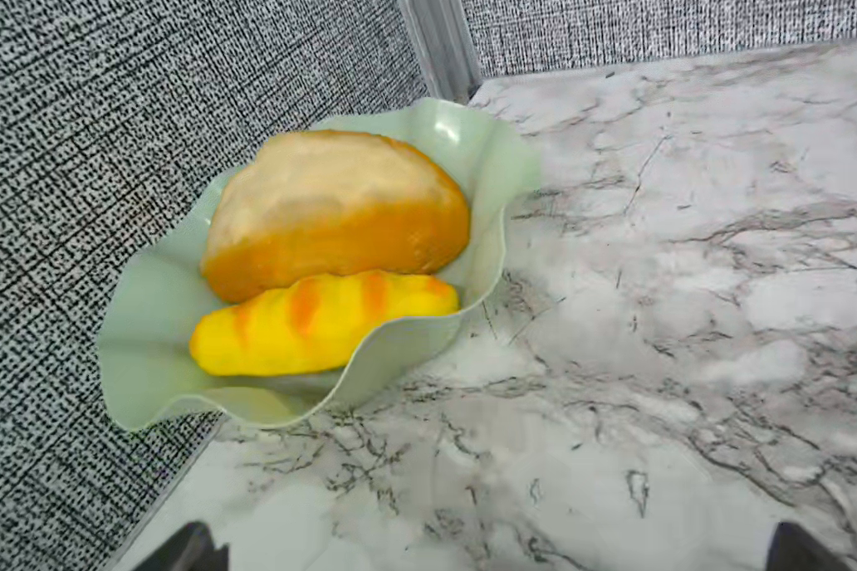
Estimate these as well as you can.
### how much further does the gripper need to advance to be level with the green bowl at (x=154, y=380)
Roughly is fine.
12 cm

### Need the left-right offset of the green bowl wrt the fingertips. Roughly is fine.
Left by 14 cm

